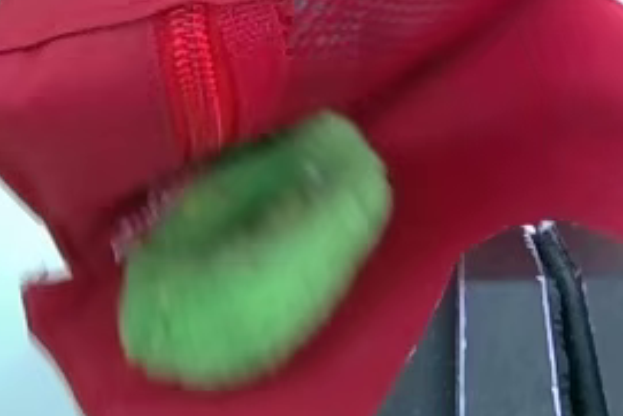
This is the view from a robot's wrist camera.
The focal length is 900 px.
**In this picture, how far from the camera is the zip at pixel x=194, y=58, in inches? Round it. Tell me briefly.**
The distance between the lens and the zip at pixel x=194, y=58 is 6 in.

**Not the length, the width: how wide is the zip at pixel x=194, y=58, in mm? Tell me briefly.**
Width-wise, the zip at pixel x=194, y=58 comes in at 11 mm.

